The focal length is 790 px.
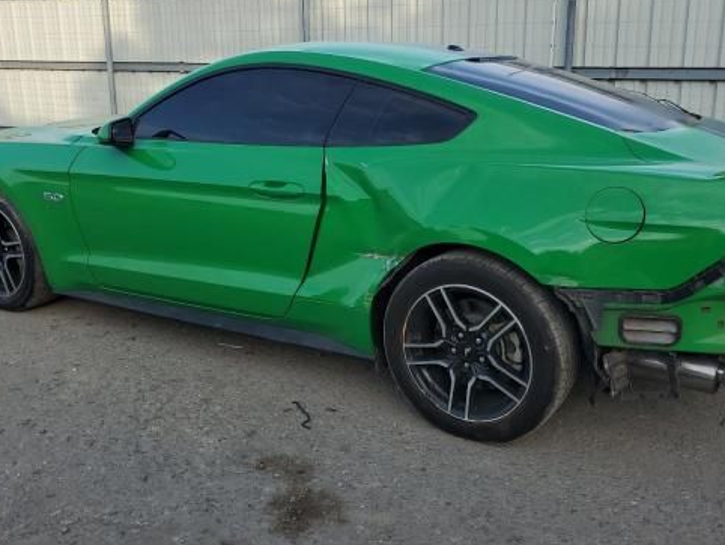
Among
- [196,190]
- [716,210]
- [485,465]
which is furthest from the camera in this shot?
[196,190]

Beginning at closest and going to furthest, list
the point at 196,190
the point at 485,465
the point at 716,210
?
1. the point at 716,210
2. the point at 485,465
3. the point at 196,190

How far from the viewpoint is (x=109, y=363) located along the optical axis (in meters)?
4.19

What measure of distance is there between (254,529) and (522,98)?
1957 millimetres

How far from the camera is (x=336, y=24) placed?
410 inches

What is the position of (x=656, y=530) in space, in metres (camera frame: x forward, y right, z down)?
(2.70, 1.01, 0.88)

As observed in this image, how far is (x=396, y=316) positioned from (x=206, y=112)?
4.78ft

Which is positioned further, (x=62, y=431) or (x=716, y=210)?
(x=62, y=431)

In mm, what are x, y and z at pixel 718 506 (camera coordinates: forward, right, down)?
(2833, 1285, 845)

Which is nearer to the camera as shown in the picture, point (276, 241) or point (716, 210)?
point (716, 210)

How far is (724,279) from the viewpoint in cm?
269

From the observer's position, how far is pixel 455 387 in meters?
3.31

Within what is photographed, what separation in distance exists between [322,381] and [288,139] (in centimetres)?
120

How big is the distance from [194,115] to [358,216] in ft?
3.74

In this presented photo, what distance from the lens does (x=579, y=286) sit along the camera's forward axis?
9.49ft

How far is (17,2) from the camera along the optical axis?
1312 centimetres

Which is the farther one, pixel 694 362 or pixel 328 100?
pixel 328 100

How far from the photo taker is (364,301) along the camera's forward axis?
11.2ft

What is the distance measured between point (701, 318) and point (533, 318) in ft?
1.96

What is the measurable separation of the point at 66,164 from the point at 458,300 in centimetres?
237

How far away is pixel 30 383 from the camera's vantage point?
3.96 metres

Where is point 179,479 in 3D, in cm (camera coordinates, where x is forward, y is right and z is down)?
(308, -70, 79)

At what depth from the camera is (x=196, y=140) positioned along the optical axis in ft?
12.8
